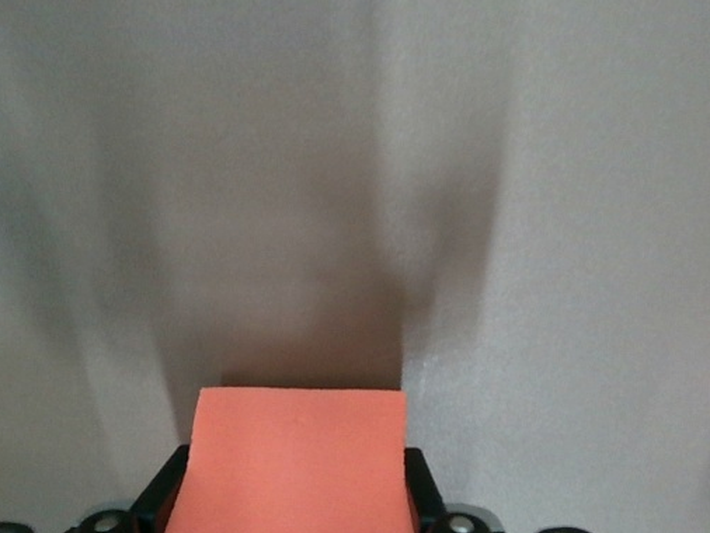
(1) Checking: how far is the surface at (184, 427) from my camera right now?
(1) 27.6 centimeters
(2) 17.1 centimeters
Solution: 2
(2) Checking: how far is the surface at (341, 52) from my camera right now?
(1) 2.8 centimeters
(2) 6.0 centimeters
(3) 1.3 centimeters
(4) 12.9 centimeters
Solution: 4
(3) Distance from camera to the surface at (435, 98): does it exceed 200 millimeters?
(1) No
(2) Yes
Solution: 1
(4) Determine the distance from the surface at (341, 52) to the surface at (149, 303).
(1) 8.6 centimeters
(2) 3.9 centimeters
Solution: 1
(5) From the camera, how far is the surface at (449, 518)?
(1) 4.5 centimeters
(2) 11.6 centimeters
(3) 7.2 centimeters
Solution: 2
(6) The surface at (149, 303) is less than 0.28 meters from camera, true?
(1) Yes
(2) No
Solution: 1
